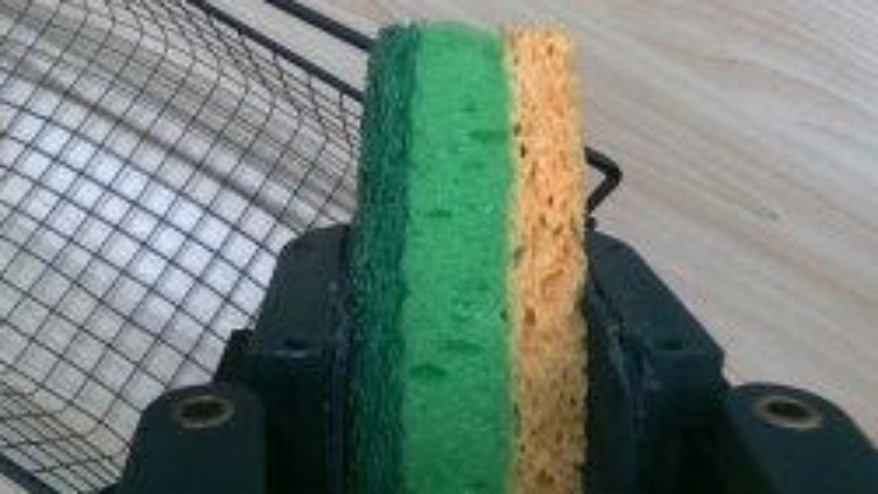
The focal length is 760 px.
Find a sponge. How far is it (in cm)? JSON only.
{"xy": [466, 229], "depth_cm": 8.4}
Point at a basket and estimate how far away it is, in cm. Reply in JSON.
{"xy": [57, 299], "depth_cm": 29.0}
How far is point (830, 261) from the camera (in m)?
0.31
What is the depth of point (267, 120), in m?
0.32
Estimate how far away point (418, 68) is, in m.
0.09
